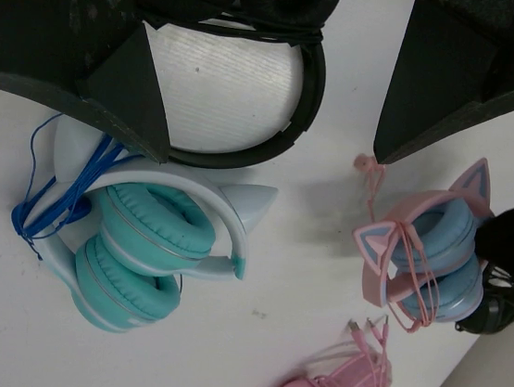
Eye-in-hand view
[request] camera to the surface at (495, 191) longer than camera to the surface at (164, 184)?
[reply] yes
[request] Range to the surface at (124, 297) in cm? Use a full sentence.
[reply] The depth of the surface at (124, 297) is 25.5 centimetres.
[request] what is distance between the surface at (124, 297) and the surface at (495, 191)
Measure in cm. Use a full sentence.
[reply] The actual distance between the surface at (124, 297) and the surface at (495, 191) is close to 49.0 centimetres.
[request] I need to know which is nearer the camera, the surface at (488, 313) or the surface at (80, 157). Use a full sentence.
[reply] Of the surface at (80, 157) and the surface at (488, 313), the one nearer the lens is the surface at (80, 157).
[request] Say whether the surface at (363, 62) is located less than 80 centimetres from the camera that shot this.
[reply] yes
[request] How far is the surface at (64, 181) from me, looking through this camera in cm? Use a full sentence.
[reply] In this image, the depth of the surface at (64, 181) is roughly 23.9 centimetres.
